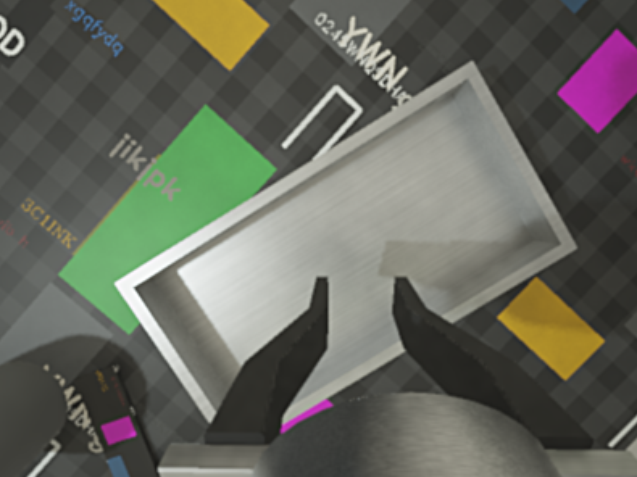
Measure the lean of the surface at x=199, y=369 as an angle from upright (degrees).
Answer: 1
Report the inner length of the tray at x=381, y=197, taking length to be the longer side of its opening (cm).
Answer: 21
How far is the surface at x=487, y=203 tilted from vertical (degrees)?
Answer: 90
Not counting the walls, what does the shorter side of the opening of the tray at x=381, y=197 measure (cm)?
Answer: 10
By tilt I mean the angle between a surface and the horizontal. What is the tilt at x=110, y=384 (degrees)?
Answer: 1
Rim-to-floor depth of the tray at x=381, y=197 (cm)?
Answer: 2
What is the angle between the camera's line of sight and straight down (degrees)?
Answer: 5
